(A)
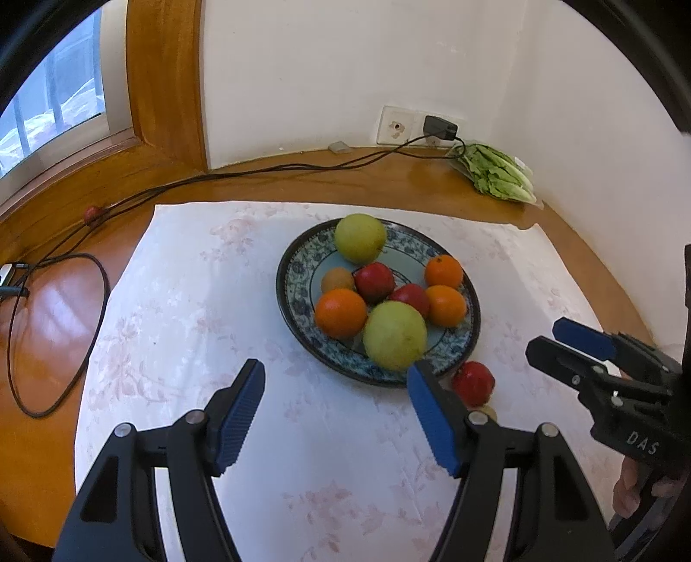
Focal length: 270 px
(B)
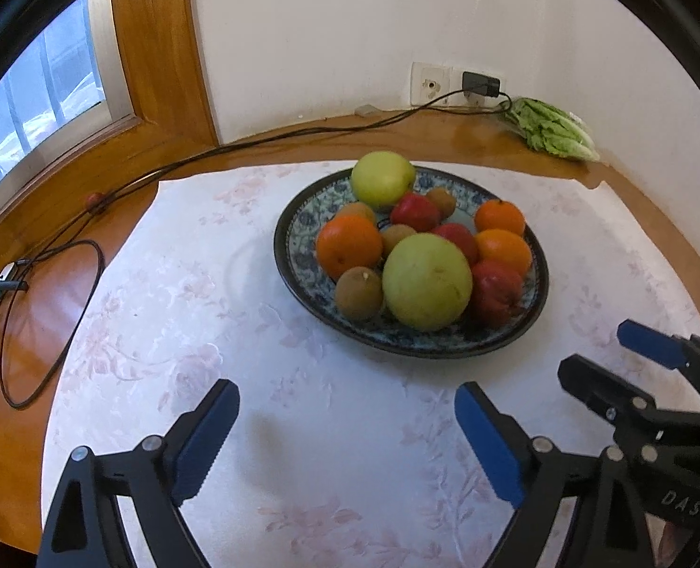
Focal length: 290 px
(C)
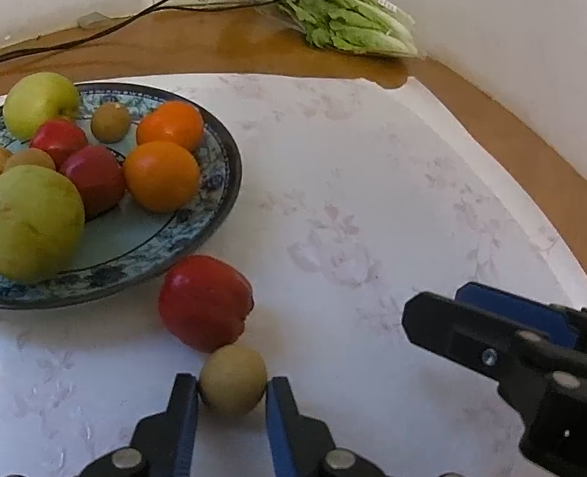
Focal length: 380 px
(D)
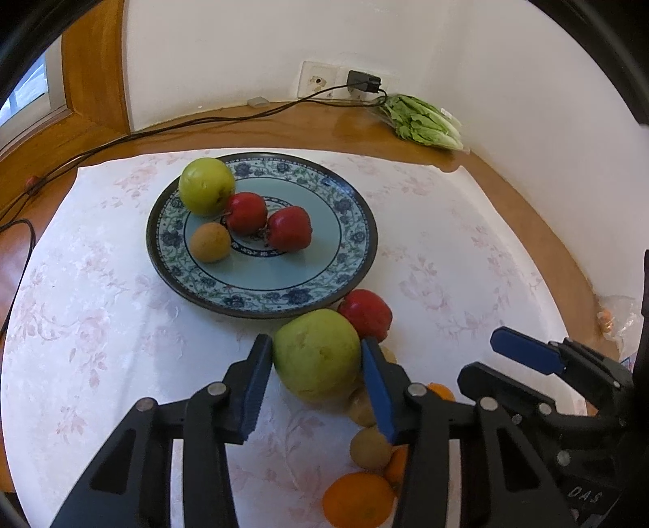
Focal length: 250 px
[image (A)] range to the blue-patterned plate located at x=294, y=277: 214mm.
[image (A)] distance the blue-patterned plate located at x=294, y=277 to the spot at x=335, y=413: 111mm.
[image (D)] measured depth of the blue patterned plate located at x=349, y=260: 178mm.
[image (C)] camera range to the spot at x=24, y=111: 155mm.
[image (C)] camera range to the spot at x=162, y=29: 386mm.
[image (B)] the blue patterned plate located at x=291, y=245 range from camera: 172mm.
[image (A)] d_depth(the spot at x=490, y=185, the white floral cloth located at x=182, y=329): 251mm.
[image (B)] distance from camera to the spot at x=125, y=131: 252mm.
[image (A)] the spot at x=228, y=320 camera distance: 191mm.
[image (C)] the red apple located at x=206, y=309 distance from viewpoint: 119mm.
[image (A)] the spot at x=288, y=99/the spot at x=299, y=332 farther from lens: The spot at x=288, y=99.
